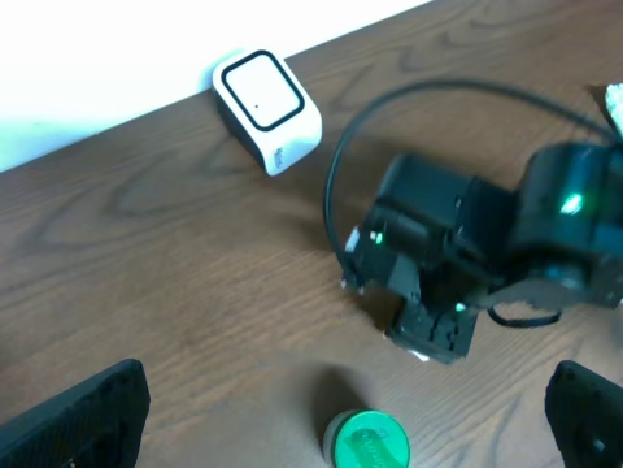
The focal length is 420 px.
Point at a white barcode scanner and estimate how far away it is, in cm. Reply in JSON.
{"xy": [268, 109], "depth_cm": 48.0}
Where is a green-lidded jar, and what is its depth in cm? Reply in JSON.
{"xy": [365, 437], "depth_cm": 35.7}
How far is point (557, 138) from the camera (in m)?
0.630
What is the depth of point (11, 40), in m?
0.371
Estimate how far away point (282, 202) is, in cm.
51.7
